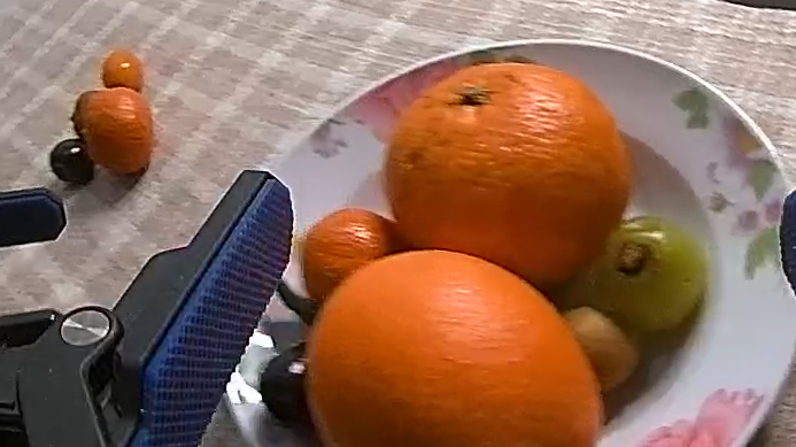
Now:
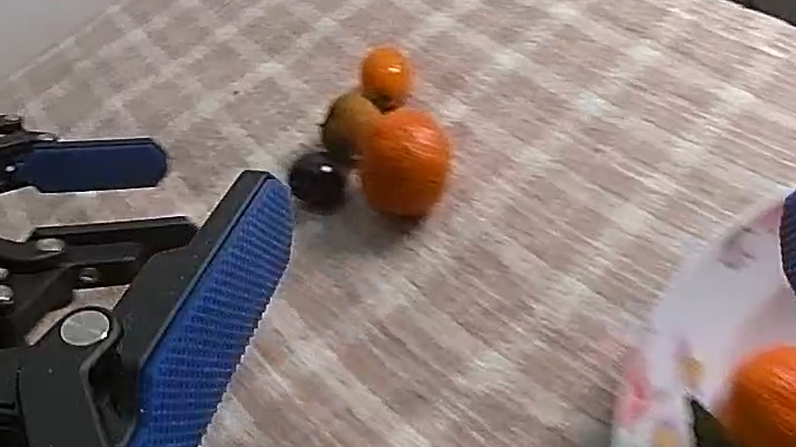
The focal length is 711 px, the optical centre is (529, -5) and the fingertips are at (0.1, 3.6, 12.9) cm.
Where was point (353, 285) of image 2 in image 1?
[93, 234]
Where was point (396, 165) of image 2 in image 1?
[102, 129]
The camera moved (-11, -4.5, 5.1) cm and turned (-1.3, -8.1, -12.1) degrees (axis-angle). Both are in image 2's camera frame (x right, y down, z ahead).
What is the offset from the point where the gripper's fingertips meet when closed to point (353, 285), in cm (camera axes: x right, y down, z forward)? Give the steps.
Match in image 1: (93, 234)
Lens distortion: too large to triangulate
Depth ≈ 24.3 cm
Right of the camera ≈ -6.6 cm
Down from the camera ≈ 10.8 cm
From the fingertips = (right, down, depth) - fingertips = (-6.6, 10.8, 24.3) - (0.1, 3.6, 12.9) = (-6.7, 7.2, 11.4) cm
Would the fingertips close on that exact spot? no
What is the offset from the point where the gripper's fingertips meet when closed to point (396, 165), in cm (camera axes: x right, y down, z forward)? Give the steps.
Match in image 1: (102, 129)
Lens distortion: too large to triangulate
Depth ≈ 24.9 cm
Right of the camera ≈ -4.8 cm
Down from the camera ≈ 6.2 cm
From the fingertips = (right, down, depth) - fingertips = (-4.8, 6.2, 24.9) - (0.1, 3.6, 12.9) = (-4.9, 2.6, 12.0) cm
Would the fingertips close on that exact spot? no
